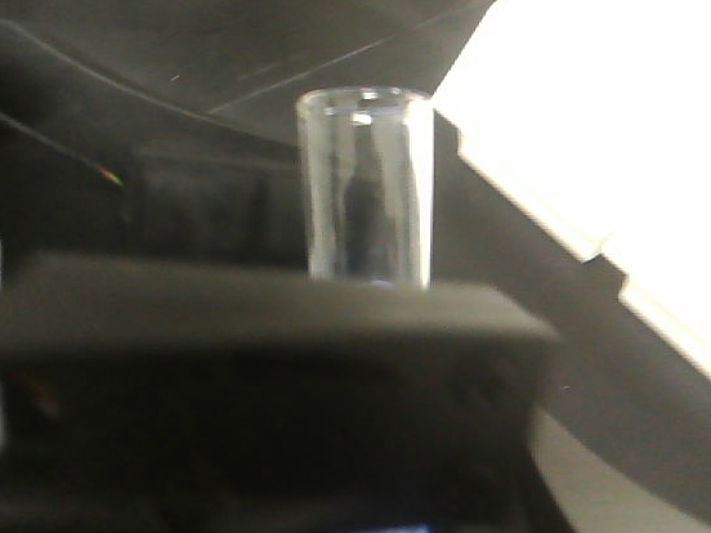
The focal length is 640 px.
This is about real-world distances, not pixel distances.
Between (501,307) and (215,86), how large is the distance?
0.53m

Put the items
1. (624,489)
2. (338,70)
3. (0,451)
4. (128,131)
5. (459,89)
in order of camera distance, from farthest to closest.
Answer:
(338,70) > (459,89) > (128,131) > (624,489) > (0,451)

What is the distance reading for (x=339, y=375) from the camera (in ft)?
0.20

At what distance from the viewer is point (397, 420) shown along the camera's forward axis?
65 mm

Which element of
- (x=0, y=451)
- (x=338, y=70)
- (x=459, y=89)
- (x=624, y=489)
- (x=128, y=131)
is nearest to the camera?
(x=0, y=451)

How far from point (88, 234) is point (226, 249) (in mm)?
34

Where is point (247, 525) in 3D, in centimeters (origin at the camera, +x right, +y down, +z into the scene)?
(-1.0, 2.5, 6.3)

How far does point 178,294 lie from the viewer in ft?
0.20

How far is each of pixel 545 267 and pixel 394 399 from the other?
388 millimetres

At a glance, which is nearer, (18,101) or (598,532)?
(598,532)

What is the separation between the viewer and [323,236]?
0.11 m

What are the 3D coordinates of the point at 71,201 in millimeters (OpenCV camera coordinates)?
(-68, -16, 156)

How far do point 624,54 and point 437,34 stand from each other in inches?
7.16

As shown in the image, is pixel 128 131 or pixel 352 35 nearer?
pixel 128 131

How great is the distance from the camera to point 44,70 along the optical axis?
0.15 metres

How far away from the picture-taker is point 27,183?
0.16 meters

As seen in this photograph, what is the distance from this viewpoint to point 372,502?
0.07 m

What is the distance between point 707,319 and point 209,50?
18.37 inches

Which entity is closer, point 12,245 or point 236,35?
point 12,245

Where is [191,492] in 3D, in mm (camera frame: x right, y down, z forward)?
(-15, 21, 61)

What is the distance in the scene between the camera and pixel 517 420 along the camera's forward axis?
0.07 meters

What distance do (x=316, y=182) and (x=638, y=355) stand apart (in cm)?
34.0

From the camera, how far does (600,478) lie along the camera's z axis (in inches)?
3.07
